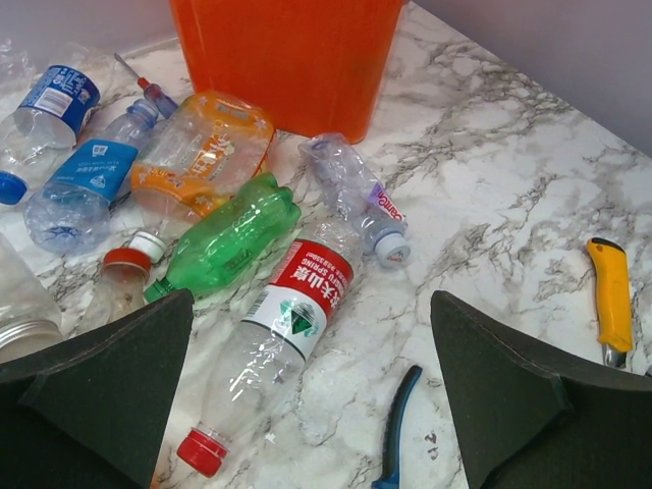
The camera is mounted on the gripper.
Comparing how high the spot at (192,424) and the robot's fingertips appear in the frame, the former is lower.
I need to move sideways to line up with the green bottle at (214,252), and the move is 0.093 m left.
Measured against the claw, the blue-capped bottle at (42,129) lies left.
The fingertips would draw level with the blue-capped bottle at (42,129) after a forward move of 0.276 m.
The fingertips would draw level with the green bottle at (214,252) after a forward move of 0.140 m.
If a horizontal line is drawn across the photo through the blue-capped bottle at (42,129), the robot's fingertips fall below it.
